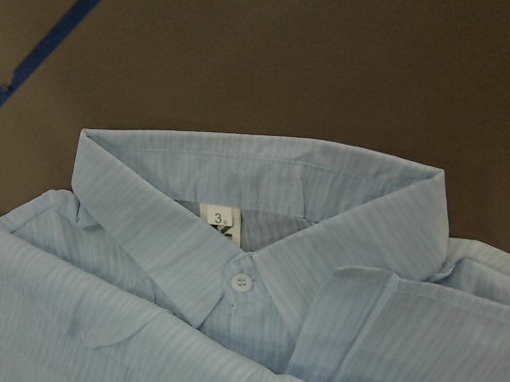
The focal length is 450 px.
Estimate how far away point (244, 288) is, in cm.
26.1
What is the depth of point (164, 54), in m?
0.249
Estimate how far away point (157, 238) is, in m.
0.273
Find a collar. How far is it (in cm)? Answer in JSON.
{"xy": [374, 206], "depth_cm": 22.4}
